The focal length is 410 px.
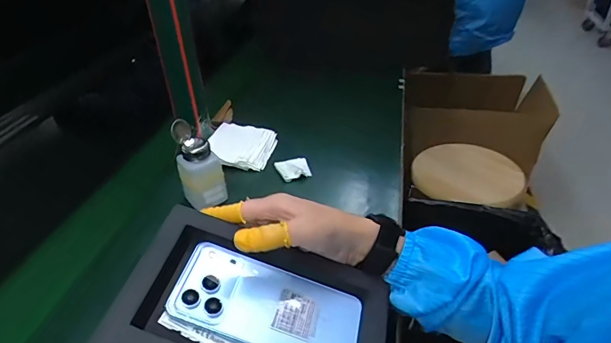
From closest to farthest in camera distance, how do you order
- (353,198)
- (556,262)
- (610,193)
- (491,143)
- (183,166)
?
(556,262) → (183,166) → (353,198) → (491,143) → (610,193)

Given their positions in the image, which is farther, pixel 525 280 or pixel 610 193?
pixel 610 193

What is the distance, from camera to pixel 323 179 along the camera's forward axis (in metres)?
0.658

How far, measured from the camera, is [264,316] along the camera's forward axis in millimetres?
348

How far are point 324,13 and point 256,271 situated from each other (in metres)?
0.960

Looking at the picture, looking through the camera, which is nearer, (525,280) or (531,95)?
(525,280)

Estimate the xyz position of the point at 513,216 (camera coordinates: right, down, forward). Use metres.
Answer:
(0.384, 0.084, 0.763)

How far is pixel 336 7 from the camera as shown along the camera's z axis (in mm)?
1093

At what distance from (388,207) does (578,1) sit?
2495mm

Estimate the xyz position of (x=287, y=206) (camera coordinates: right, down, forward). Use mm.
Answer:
(-17, 32, 373)

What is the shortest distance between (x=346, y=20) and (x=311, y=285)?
2.992 feet

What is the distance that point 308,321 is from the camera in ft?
1.166

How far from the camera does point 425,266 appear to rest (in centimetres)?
36.8

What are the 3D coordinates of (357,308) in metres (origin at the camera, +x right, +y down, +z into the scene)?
(0.048, 0.127, 0.377)

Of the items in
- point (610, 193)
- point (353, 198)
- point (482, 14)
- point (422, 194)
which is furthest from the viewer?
point (610, 193)

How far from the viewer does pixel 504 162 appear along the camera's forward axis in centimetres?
111.6

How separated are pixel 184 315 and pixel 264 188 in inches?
12.92

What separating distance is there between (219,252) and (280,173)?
0.294 m

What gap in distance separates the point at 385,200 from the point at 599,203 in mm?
1516

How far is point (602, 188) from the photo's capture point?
1.651 metres

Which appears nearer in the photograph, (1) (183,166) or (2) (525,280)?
(2) (525,280)

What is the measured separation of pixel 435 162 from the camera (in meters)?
1.150

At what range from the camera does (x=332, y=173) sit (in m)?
0.674
